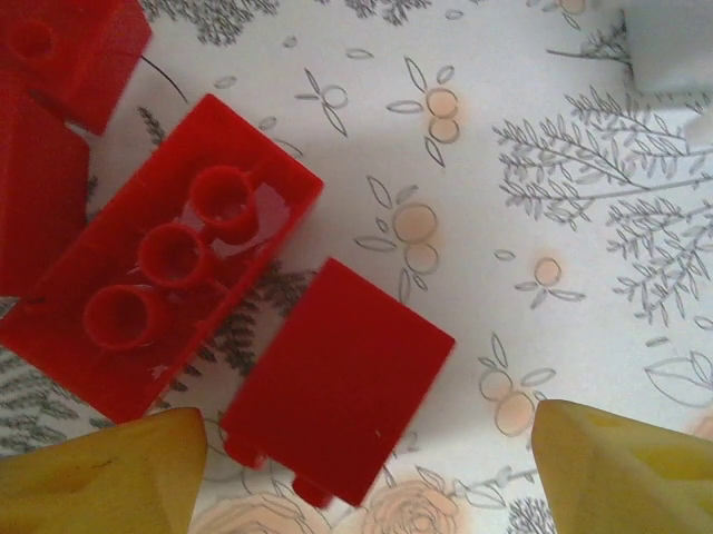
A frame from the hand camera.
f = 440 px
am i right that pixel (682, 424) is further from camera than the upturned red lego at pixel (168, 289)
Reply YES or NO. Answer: YES
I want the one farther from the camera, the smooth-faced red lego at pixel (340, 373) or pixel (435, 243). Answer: pixel (435, 243)
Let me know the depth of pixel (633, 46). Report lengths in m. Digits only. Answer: 0.138
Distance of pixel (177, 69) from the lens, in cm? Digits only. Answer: 11.4
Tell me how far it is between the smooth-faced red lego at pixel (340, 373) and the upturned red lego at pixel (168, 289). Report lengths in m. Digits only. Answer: 0.037
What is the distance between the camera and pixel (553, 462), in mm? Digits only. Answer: 85
